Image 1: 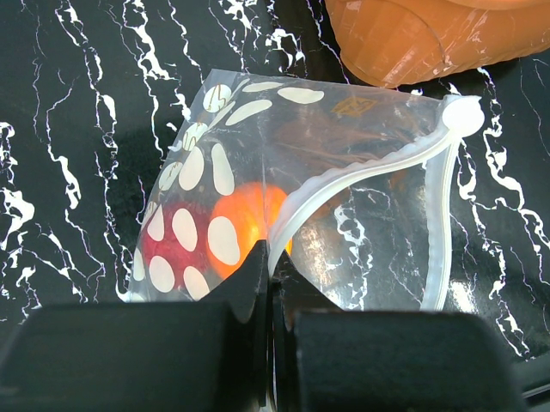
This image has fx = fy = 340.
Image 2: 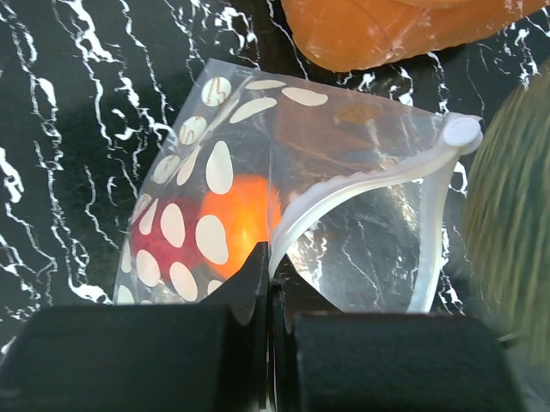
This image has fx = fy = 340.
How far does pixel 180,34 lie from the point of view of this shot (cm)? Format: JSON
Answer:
{"result_cm": 31.7}
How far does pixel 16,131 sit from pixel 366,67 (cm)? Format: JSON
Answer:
{"result_cm": 32.2}
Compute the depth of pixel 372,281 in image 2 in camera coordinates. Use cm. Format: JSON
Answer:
{"result_cm": 34.0}
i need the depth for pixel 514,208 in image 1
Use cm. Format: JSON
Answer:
{"result_cm": 33.8}
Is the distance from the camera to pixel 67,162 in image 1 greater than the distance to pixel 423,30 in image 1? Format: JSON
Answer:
{"result": true}
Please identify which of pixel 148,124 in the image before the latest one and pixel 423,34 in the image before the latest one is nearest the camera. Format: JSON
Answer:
{"result": "pixel 423,34 in the image before the latest one"}
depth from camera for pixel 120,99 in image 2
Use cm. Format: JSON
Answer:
{"result_cm": 31.1}
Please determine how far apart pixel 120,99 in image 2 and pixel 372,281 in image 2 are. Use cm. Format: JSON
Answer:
{"result_cm": 30.2}
